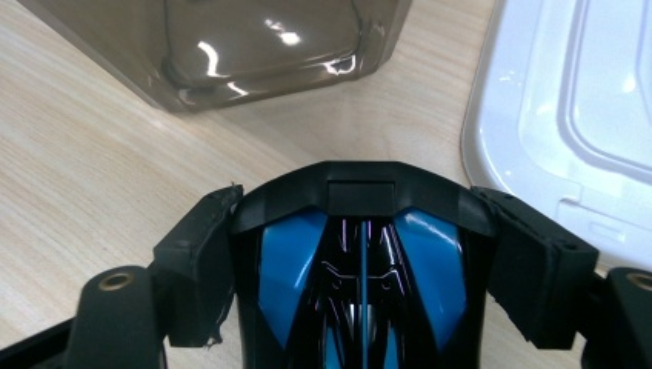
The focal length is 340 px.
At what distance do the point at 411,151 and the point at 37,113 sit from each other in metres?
0.183

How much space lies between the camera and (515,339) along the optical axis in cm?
12.4

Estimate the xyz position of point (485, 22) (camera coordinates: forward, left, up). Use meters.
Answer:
(0.173, -0.083, 0.084)

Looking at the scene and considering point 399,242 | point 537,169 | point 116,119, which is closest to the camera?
point 399,242

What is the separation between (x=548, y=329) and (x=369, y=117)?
111 millimetres

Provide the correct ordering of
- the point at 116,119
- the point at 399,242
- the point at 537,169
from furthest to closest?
1. the point at 116,119
2. the point at 537,169
3. the point at 399,242

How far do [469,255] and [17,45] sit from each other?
241 mm

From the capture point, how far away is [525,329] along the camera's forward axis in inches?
2.78

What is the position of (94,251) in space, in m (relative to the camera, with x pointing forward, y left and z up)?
(0.140, 0.098, -0.028)

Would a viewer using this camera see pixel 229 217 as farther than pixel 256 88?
No

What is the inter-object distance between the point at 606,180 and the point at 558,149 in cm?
2.2

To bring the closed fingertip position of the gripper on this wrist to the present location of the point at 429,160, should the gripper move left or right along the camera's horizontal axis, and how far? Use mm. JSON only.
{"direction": "right", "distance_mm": 38}

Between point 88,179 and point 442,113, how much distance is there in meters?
0.166

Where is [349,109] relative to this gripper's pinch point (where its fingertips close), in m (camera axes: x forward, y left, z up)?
(0.046, -0.003, 0.042)

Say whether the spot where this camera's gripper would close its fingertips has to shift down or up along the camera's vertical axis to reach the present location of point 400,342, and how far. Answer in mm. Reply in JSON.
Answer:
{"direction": "down", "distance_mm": 29}

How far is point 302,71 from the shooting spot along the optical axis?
0.165m

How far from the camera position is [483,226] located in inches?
2.96

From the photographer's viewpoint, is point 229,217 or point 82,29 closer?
point 229,217

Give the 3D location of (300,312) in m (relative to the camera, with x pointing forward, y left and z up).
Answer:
(0.075, 0.006, -0.029)

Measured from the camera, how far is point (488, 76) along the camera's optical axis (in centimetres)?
15.0

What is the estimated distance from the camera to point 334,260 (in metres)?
0.078

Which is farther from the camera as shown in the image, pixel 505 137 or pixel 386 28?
pixel 386 28

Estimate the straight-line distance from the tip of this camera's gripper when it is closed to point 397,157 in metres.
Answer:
0.048

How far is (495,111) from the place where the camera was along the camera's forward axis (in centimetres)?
14.2

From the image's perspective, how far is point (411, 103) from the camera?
6.22 inches

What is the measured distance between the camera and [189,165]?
0.152 meters
